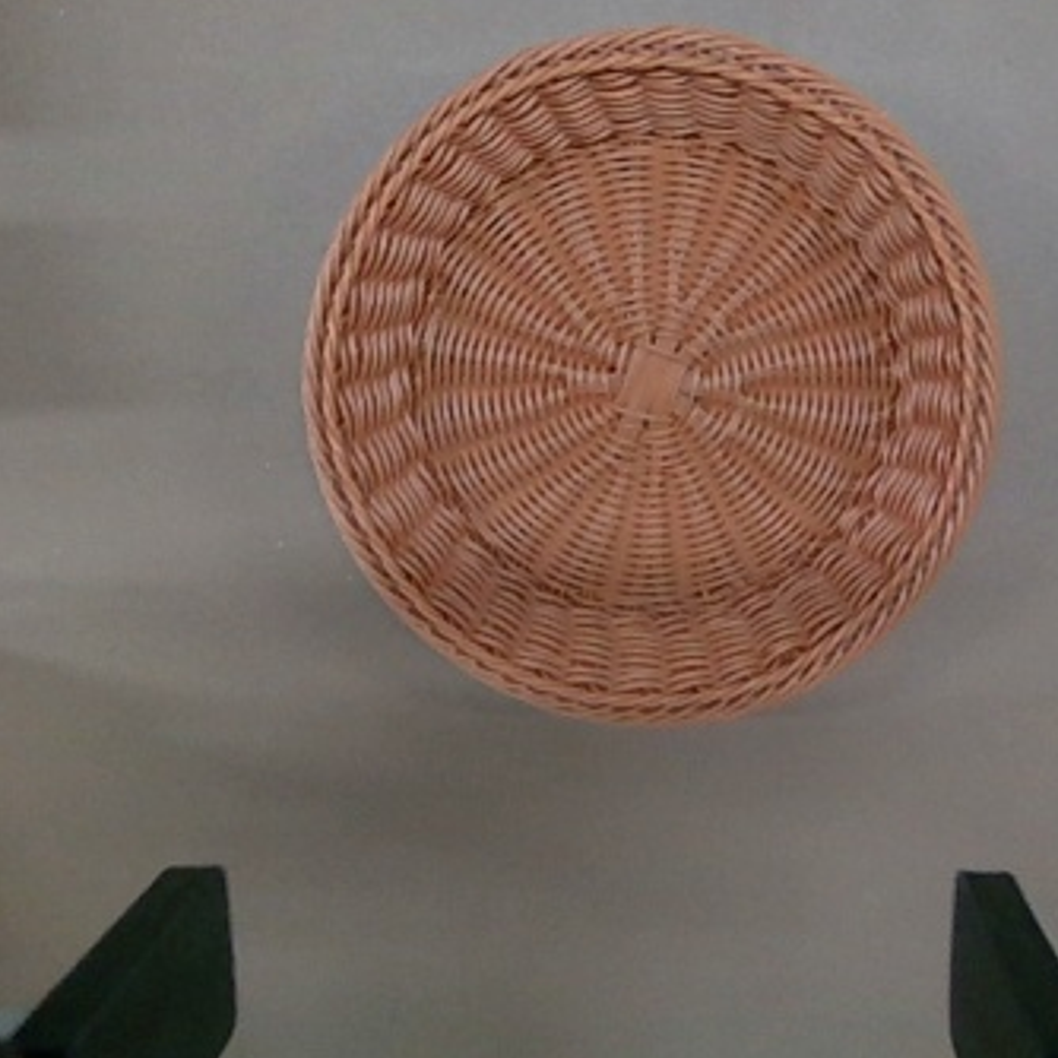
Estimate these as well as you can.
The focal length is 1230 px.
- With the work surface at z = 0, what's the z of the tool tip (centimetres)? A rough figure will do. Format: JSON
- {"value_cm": 42}
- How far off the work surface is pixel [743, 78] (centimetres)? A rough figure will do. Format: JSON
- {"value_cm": 6}
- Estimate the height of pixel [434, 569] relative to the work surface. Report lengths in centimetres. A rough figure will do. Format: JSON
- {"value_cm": 4}
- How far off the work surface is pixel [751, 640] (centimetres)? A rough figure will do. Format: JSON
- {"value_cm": 3}
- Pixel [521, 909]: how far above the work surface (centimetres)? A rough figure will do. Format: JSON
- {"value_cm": 0}
